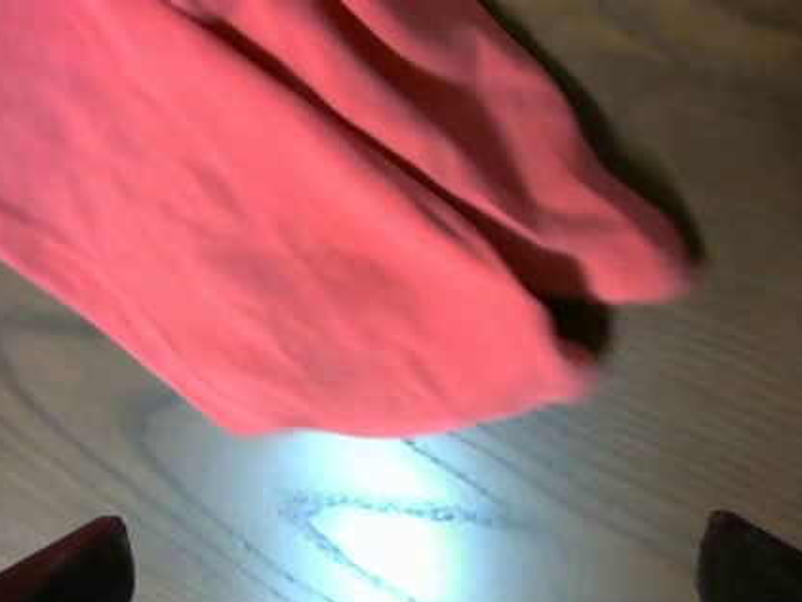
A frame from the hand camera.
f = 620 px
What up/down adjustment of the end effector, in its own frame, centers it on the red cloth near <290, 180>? Up: 2.7 cm.
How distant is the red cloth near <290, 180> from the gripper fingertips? Roughly 18.8 cm.
